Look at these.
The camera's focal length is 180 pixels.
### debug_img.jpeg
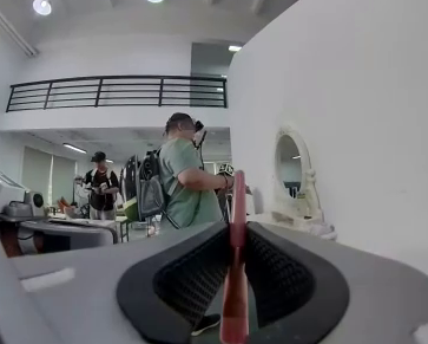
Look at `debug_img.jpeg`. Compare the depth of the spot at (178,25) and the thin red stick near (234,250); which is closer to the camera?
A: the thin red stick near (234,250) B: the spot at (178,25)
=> A
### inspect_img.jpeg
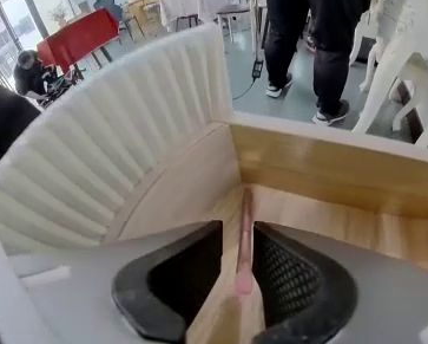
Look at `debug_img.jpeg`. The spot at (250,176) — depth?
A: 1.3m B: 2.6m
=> B
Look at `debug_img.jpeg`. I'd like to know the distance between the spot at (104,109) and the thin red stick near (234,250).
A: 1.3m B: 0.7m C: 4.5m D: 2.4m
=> C
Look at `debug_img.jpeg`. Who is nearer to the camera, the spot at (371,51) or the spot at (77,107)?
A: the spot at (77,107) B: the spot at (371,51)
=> B
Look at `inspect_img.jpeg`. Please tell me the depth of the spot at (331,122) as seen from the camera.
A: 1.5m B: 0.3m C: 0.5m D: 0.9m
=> D
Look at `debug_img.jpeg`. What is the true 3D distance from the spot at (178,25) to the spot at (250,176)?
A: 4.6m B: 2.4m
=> A
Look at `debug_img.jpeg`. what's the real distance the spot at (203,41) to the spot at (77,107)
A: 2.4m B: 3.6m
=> B
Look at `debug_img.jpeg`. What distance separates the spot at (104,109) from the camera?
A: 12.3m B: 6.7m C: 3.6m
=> C
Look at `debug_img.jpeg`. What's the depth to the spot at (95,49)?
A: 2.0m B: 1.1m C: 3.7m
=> C
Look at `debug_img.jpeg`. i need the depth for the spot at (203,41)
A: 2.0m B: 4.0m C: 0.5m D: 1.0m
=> B
